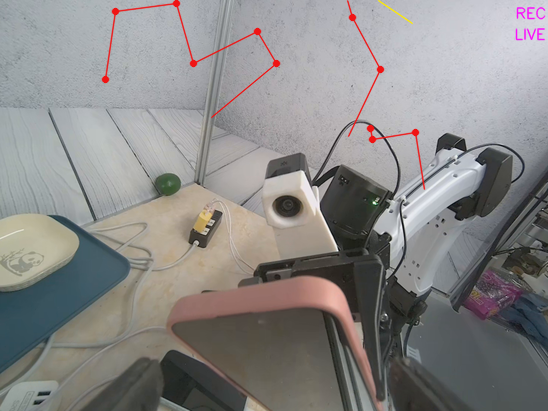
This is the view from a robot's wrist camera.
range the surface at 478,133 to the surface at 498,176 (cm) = 44.0
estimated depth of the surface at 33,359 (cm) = 31.9
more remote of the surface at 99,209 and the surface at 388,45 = surface at 388,45
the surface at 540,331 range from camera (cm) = 77.2
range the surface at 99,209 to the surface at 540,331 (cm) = 130.3
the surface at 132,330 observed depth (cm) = 39.4
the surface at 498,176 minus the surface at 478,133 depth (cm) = -34.2
